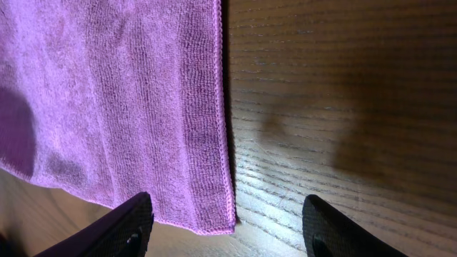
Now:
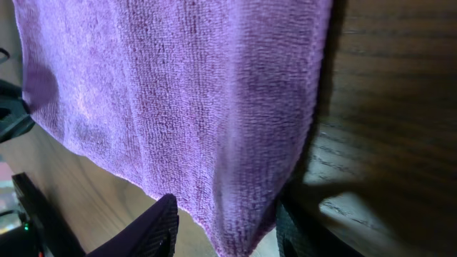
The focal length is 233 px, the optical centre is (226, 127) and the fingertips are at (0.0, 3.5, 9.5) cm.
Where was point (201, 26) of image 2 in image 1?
[151, 97]
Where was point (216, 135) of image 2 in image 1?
[169, 163]
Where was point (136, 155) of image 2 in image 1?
[108, 182]
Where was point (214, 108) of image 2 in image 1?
[164, 147]
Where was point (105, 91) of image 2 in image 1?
[80, 134]
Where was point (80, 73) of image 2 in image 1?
[57, 119]
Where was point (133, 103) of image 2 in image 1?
[105, 144]
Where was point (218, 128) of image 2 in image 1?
[170, 159]
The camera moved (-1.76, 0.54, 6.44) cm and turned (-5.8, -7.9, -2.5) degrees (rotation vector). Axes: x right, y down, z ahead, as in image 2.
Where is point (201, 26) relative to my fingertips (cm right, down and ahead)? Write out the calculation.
Same point in image 1: (151, 97)
Lens distortion: small
Without the rotation = (151, 97) rotated by (5.8, 7.9, 2.5) degrees = (186, 71)
Disparity in y = 71 - 26 = 45 px
Pixels from centre = 71 - 127 = -56 px
Depth = (focal length * move down - pixels from centre * move ahead) / disparity = (233 * 0.54 - (-56) * 6.44) / 45 = (125.82 - (-360.64)) / 45 = 486.46 / 45 = 10.8 cm
Right of the camera = (x - centre x) * depth / focal length = (201 - 226) * 10.8 / 233 = -1.2 cm
Down from the camera = (y - centre y) * depth / focal length = (26 - 127) * 10.8 / 233 = -4.7 cm
Offset = (right, down, depth) - fingertips = (-1.2, -4.7, 10.8) - (0.0, 3.5, 9.5) = (-1.2, -8.2, 1.3) cm
Between the fingers? no
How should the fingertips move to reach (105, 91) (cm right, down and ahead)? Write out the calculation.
Same point in image 1: (80, 134)
Lens distortion: small
Without the rotation = (80, 134) rotated by (5.8, 7.9, 2.5) degrees = (121, 105)
Disparity in x = 121 - 105 = 16 px
Pixels from centre = 121 - 226 = -105 px
Depth = (focal length * move right - pixels from centre * move ahead) / disparity = (233 * (-1.76) - (-105) * 6.44) / 16 = (-410.08 - (-676.2)) / 16 = 266.12 / 16 = 16.6 cm
Right of the camera = (x - centre x) * depth / focal length = (105 - 226) * 16.6 / 233 = -8.6 cm
Down from the camera = (y - centre y) * depth / focal length = (91 - 127) * 16.6 / 233 = -2.6 cm
Offset = (right, down, depth) - fingertips = (-8.6, -2.6, 16.6) - (0.0, 3.5, 9.5) = (-8.6, -6.1, 7.1) cm
Between the fingers? no
